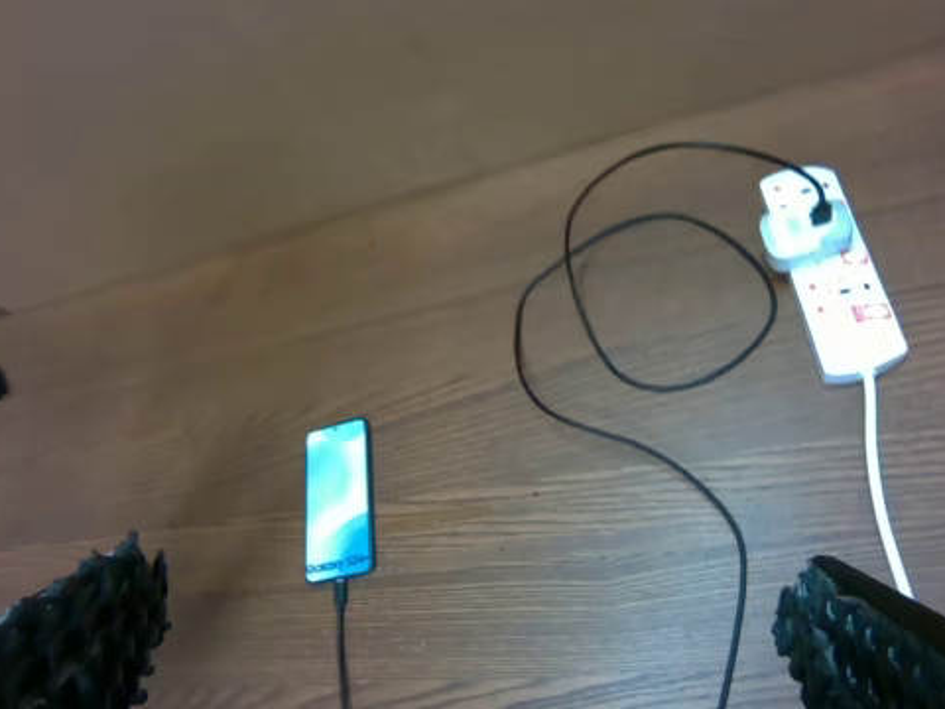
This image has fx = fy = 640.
- wondering how long the phone seen at [339, 444] is
1: 33 cm 2: 16 cm
- 2
- distance from camera to the phone seen at [339, 444]?
1: 67 cm 2: 44 cm
- 1
